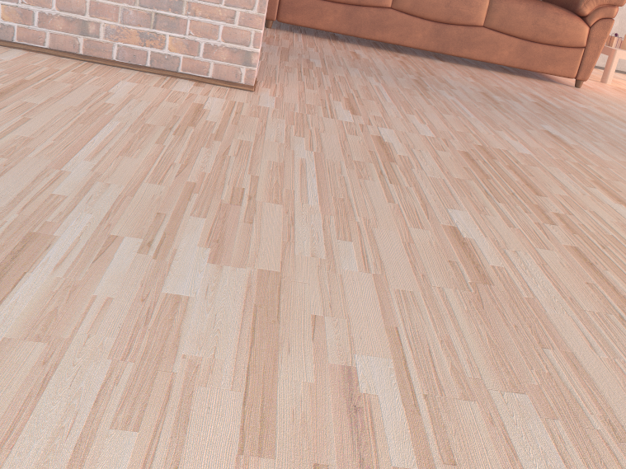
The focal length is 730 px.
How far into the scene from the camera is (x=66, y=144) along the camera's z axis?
1.55m

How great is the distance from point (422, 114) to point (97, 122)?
1281 mm

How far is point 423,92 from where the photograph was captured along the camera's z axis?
310cm

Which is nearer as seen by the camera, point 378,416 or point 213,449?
point 213,449

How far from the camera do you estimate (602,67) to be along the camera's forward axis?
6.07 metres

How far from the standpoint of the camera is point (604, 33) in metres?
4.26

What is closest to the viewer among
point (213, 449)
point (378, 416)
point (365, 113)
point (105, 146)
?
point (213, 449)

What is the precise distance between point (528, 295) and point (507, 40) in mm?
3355

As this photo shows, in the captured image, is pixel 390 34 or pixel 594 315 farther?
pixel 390 34

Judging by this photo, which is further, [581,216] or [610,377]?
[581,216]

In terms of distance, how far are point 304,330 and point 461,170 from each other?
43.5 inches

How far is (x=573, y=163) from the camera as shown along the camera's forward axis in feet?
7.64

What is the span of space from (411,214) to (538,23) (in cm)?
313

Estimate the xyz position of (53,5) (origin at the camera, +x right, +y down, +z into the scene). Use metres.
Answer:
(-0.82, -0.73, 2.32)

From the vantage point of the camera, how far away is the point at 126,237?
1.17 metres

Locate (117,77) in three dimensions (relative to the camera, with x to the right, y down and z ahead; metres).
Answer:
(-0.60, -0.48, 2.24)

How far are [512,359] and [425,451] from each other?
0.93ft

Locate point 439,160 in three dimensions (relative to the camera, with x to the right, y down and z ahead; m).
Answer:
(0.35, -0.21, 2.03)

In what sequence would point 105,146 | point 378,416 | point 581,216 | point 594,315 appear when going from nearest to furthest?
point 378,416, point 594,315, point 105,146, point 581,216

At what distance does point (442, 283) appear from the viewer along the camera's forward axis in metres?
1.24

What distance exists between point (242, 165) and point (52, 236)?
0.59 meters

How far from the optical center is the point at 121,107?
192cm

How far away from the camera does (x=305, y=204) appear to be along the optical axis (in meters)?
1.48
